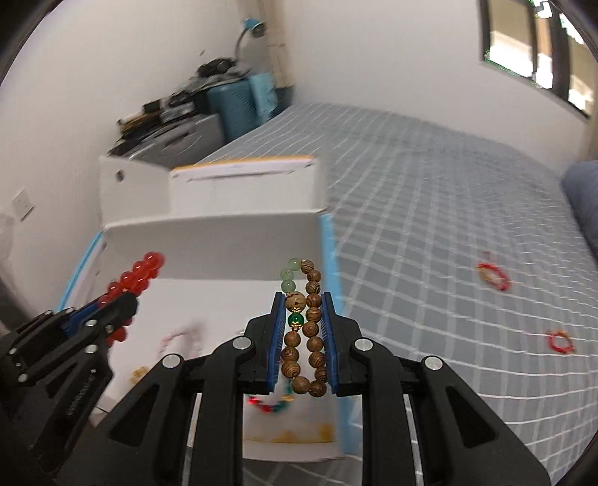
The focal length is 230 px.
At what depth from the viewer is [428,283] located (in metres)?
0.32

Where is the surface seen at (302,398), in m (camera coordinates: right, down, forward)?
(-0.003, 0.171, 0.213)

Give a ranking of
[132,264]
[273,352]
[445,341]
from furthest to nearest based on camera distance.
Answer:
[132,264] → [445,341] → [273,352]

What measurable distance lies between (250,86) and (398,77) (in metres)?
0.69

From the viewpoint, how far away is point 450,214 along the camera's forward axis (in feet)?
1.51

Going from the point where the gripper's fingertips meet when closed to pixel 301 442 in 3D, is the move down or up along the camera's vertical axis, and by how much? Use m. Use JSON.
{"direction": "down", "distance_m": 0.173}

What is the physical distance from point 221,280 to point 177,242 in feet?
0.30

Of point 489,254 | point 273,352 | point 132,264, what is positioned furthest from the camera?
point 489,254

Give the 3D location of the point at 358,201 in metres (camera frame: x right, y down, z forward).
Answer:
(0.117, -0.093, 0.496)

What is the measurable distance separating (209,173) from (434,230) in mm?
494

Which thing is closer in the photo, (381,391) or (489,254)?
(381,391)

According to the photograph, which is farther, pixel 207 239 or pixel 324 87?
pixel 324 87

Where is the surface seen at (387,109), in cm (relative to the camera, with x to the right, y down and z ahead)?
(40.6, -66.2, 95.1)

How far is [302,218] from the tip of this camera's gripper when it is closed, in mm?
142

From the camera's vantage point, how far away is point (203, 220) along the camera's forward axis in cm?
25.4

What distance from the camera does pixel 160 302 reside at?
0.991 feet

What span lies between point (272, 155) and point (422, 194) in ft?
1.60

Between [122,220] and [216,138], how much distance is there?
0.68 m

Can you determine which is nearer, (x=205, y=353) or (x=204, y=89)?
(x=205, y=353)

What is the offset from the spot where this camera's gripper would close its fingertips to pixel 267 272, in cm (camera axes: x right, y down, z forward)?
(-5.4, 0.4, 19.0)

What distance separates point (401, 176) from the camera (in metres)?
0.60

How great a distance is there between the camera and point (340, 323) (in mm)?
90

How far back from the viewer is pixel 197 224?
25.8 centimetres

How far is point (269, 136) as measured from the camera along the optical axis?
854 millimetres

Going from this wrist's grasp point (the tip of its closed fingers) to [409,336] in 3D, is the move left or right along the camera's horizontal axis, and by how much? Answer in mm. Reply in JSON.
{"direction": "right", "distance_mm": 133}

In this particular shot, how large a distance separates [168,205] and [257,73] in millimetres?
942

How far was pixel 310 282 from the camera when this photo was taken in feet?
0.41
